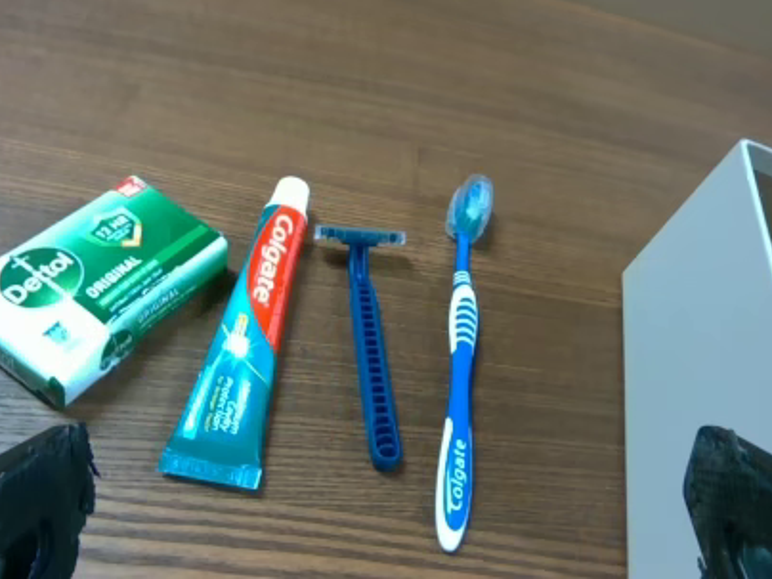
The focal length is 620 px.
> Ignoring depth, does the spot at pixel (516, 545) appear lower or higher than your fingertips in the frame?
In the frame, the spot at pixel (516, 545) appears lower than the fingertips.
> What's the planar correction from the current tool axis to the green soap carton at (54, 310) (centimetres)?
Go 11.6 cm to the left and 4.5 cm down.
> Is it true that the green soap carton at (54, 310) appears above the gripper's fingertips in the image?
Yes.
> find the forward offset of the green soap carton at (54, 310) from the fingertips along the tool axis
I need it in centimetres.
10.9 cm forward.
